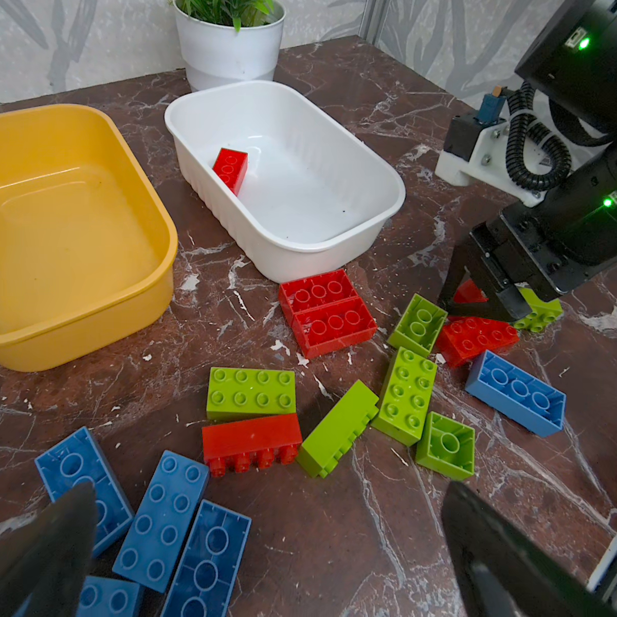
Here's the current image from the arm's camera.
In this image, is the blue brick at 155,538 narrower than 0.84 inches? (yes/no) no
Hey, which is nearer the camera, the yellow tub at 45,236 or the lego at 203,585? the lego
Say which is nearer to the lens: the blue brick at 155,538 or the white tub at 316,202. the blue brick
